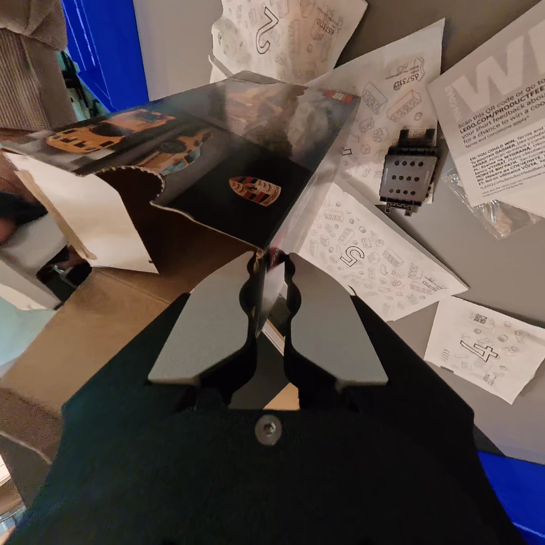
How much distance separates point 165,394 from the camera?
5.9 centimetres

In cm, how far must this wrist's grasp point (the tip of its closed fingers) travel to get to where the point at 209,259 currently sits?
7.0

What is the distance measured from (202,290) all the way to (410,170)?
0.276 metres

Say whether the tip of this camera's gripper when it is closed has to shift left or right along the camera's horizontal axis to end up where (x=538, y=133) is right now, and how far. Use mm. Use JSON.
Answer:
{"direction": "right", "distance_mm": 220}

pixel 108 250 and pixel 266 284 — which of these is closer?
pixel 266 284

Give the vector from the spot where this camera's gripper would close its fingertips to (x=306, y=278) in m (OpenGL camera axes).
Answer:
(0.017, -0.012, 0.039)

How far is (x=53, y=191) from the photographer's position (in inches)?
4.53

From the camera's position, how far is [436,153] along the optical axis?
0.241m

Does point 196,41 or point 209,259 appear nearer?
point 209,259

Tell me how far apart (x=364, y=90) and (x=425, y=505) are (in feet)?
1.055

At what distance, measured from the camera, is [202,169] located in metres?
0.120

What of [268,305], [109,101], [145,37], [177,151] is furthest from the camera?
[109,101]

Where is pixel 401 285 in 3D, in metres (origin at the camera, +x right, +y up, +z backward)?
(0.190, -0.019, -0.336)

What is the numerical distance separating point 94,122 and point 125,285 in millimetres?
105

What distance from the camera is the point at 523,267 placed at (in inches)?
9.56

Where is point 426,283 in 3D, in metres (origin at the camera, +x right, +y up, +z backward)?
(0.211, -0.015, -0.313)

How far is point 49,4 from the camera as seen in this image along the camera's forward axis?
0.195 m

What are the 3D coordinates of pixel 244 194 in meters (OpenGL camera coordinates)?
(-0.014, 0.039, -0.114)

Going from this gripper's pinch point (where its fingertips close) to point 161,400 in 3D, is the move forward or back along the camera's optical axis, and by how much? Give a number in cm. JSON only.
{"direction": "back", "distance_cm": 8.6}

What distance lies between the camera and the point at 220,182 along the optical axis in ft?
0.382

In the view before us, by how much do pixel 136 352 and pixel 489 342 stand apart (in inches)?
15.64

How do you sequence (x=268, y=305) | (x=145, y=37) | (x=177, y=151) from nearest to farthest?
(x=177, y=151) < (x=268, y=305) < (x=145, y=37)

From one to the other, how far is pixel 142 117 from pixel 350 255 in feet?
0.999

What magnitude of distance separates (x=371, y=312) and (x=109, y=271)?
18.5 centimetres

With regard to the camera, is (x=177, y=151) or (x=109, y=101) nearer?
(x=177, y=151)

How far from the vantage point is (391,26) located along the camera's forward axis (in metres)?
0.220

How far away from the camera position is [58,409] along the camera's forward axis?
13.4 cm
